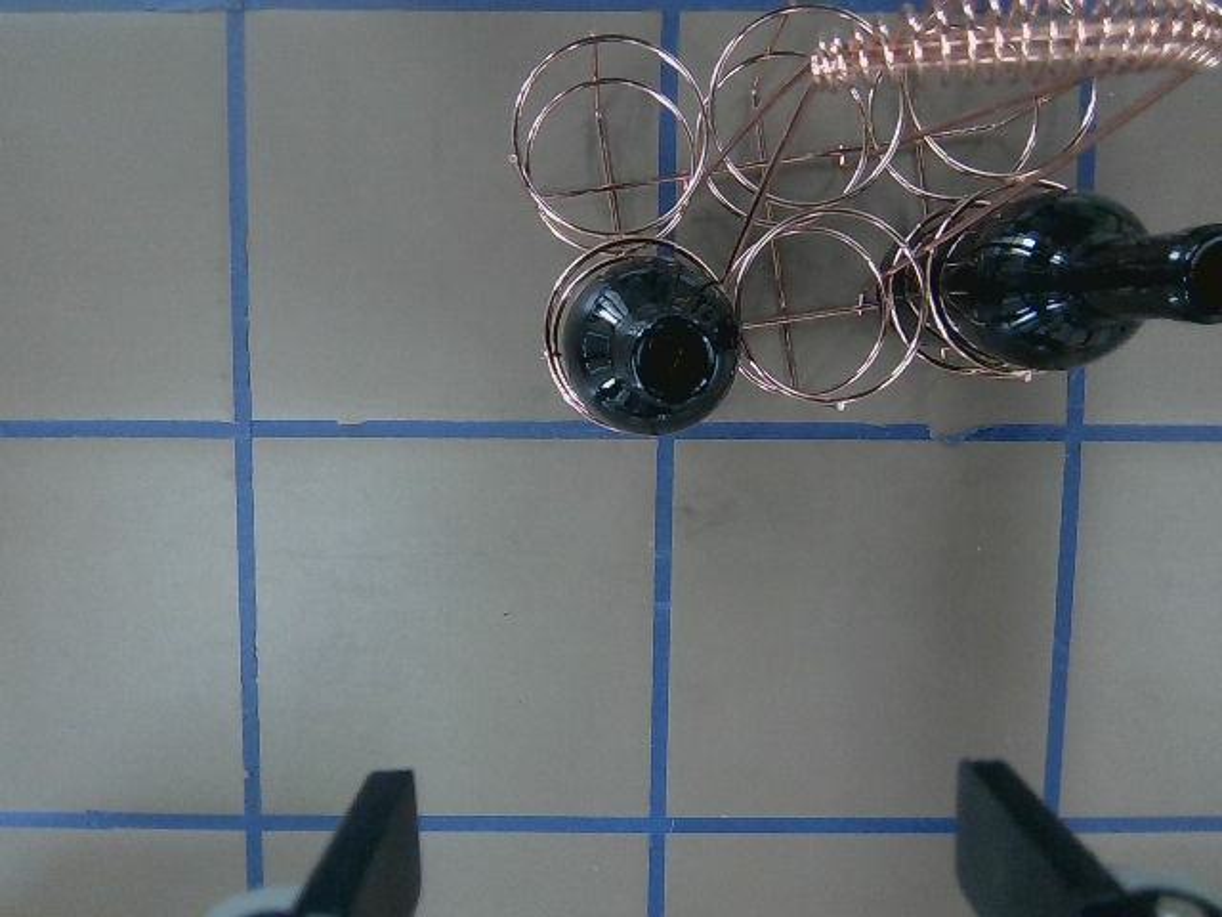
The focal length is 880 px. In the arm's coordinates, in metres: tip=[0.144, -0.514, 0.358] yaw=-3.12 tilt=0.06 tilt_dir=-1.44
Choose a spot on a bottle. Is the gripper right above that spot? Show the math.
Bottle: pixel (652, 329)
Where the gripper would land: (642, 536)
Gap right in the image ~ -0.001 m
Gap up in the image ~ 0.092 m
Image right, in the arm's axes = (cos(yaw), sin(yaw)) = (cos(-3.12), sin(-3.12)) = (-1.000, -0.022)
Image up, in the arm's axes = (-sin(yaw), cos(yaw)) = (0.022, -1.000)
Move = gap right * image right + gap up * image up = -0.001 * (-1.000, -0.022) + 0.092 * (0.022, -1.000) = (0.003, -0.092) m
New position = tip + move = (0.144, -0.514) + (0.003, -0.092) = (0.147, -0.606) m
Distance to move = sqrt(0.003**2 + (-0.092)**2) = 0.092 m
Lined up (within 0.02 m)? 0.092 >= 0.02, so no
